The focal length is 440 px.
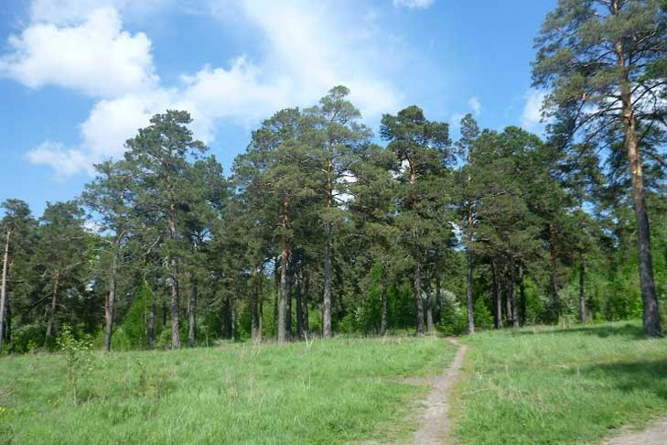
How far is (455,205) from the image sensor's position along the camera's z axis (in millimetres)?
31766

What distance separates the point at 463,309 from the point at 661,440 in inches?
1876

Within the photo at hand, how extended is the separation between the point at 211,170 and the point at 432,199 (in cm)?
1867

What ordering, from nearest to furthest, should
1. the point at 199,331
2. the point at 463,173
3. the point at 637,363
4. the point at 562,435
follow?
the point at 562,435 < the point at 637,363 < the point at 463,173 < the point at 199,331

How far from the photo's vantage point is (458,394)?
9.29m

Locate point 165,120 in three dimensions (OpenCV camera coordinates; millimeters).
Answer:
(-11901, -7212, 31172)

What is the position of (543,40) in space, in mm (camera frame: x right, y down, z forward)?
(8665, -7478, 18156)

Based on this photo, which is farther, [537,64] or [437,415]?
[537,64]

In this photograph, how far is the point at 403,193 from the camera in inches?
1164

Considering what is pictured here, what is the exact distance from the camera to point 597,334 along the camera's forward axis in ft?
59.6

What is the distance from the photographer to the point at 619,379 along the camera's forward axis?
863 cm

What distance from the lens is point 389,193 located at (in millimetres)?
25047

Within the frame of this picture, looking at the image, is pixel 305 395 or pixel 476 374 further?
pixel 476 374

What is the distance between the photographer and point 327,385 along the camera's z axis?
33.3ft

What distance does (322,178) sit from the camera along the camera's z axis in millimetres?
25500

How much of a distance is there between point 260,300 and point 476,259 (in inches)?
725

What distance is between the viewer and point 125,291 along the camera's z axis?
107 ft

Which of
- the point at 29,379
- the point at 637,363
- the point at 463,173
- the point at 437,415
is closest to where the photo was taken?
the point at 437,415

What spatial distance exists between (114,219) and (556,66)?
27.0m

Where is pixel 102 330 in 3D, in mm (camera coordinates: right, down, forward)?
(-24493, 11375, 46656)

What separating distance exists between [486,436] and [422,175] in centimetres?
2677

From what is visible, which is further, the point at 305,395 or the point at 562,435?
the point at 305,395

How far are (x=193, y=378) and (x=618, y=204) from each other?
18.8 m
